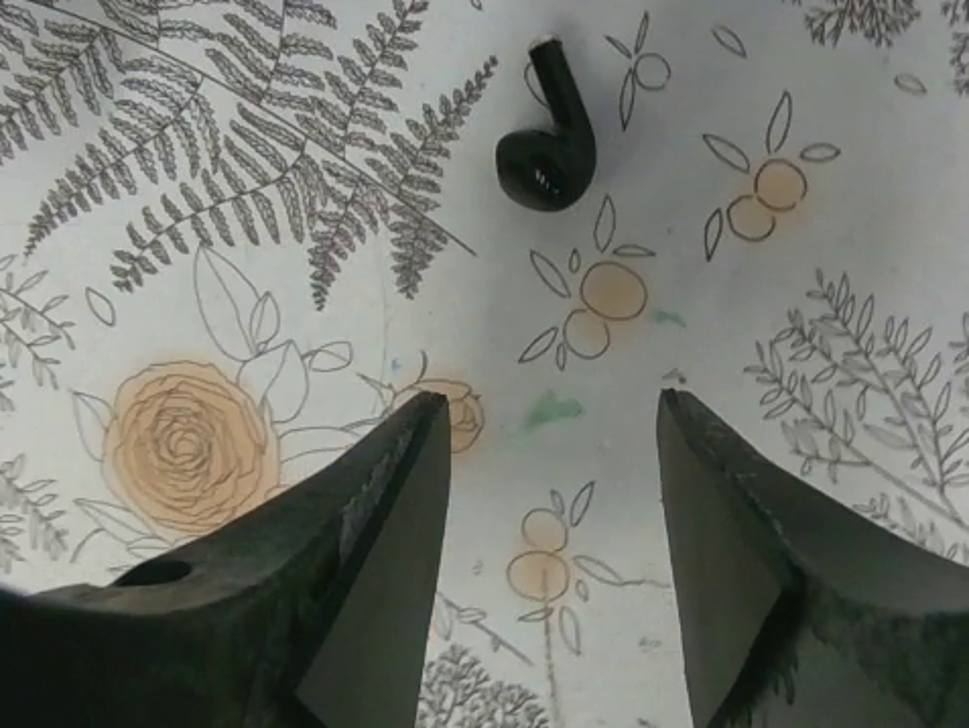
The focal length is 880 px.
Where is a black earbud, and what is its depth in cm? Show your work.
Location: (545, 157)
Endpoints: (530, 205), (573, 78)
Size in the image = √((573 − 530)² + (205 − 78)²) = 134 px
True size ≈ 2.5 cm
Distance from the camera = focal length × true size / size in the image = 880 × 2.5 / 134 = 16.4 cm
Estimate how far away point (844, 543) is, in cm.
8.3
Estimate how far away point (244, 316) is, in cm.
18.3
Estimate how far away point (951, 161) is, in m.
0.157
